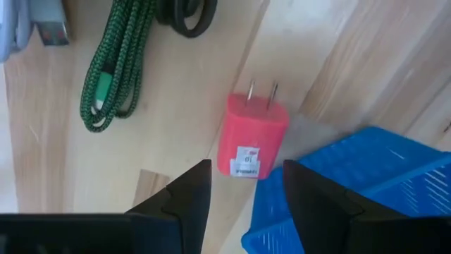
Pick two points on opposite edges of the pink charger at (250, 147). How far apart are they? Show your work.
Real size: about 5.0 cm
Endpoints: (245, 176), (260, 97)
Apparent size = sqrt((260 - 245)^2 + (176 - 97)^2) = 80 px
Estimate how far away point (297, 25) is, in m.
0.124
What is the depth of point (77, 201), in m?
0.187
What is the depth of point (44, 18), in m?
0.110
